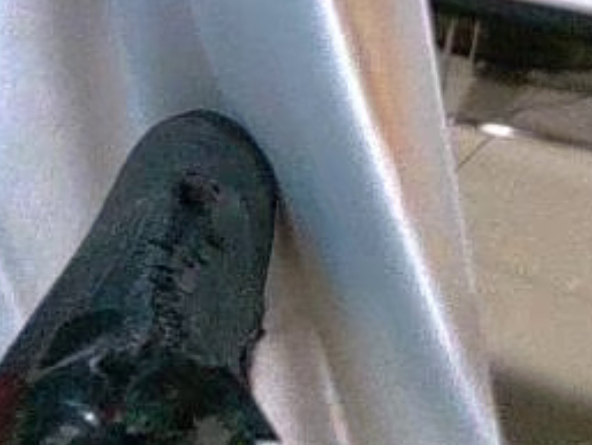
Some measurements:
So is pixel (233, 157) further from the camera than 5 cm, would you say? (yes/no)
Answer: yes
How far is pixel (401, 252) from where the picture was taken, in centimetres? Digits only.
Answer: 9.2
How far away does pixel (130, 220) sit from the point where this was shot, in centimetres? Digits only.
Answer: 7.6
Guess how far pixel (289, 206) is from the lens. Give it in centimetres. Digits only.
Answer: 9.5
Taking depth into account, what's the distance between pixel (289, 206) and pixel (233, 157), in centimetres? Digits only.
Answer: 1.4
Need depth of pixel (183, 95) from the camera. Give it in centimetres. Digits only.
Answer: 10.1
